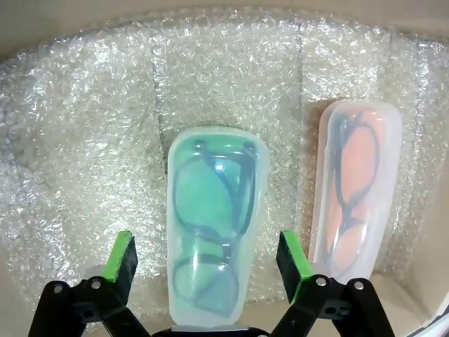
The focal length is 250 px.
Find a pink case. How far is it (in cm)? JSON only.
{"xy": [354, 190], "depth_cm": 16.0}
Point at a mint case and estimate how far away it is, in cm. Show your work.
Location: (214, 225)
Edge pixels: (166, 225), (255, 228)
Apparent size = sqrt((255 - 166)^2 + (228 - 225)^2) = 89 px
Actual size ≈ 5.9 cm
Distance = focal length * actual size / apparent size = 250 * 5.9 / 89 = 16.6 cm
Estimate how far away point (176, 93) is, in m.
0.15
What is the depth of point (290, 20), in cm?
13.2
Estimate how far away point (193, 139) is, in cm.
14.2
